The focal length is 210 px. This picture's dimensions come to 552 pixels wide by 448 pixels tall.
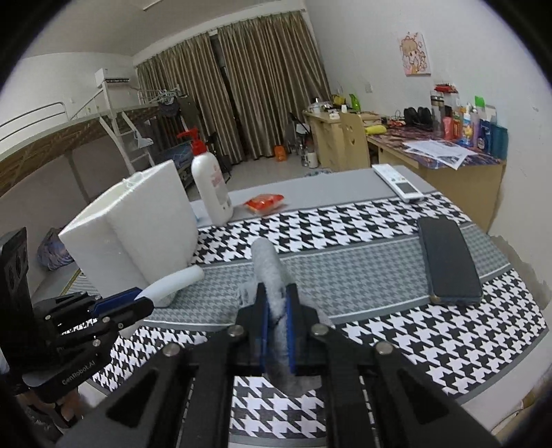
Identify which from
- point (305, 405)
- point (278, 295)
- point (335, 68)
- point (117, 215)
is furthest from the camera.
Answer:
point (335, 68)

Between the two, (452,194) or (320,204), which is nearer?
(320,204)

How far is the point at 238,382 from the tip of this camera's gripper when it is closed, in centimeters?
11.9

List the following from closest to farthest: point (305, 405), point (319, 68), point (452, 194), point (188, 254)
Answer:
point (305, 405) < point (188, 254) < point (452, 194) < point (319, 68)

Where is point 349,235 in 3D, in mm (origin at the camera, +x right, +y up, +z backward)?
(112, -1, -310)

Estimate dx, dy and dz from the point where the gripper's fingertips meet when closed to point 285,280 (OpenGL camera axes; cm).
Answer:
(0.4, 1.0, 0.8)

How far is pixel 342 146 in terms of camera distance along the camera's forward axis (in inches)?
63.48

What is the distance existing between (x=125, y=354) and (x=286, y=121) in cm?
384.1

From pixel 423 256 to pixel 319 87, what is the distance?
12.358ft

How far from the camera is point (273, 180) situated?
2.647 m

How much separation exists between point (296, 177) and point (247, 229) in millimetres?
2317

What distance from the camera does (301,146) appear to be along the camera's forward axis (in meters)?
2.927

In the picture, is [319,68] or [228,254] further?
[319,68]

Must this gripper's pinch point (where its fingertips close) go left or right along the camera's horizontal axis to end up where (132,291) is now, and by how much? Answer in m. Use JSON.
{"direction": "left", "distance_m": 0.135}

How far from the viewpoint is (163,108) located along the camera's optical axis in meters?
2.264

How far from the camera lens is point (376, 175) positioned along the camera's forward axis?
1.526 ft

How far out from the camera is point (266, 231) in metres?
0.369

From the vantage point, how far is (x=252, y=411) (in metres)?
0.139

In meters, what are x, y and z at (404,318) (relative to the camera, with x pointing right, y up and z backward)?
(0.134, -0.087, -0.180)

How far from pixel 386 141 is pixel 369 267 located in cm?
72.5

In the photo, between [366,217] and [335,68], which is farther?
[335,68]

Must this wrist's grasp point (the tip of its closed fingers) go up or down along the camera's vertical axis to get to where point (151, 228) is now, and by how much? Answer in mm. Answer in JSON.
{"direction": "up", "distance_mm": 45}

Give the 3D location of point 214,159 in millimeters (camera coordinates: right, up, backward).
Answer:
(-119, 146, -379)

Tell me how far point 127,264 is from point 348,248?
294 millimetres

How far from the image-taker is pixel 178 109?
2.450 metres

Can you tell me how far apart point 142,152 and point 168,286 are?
8.029 feet

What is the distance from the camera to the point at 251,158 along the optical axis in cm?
386.6
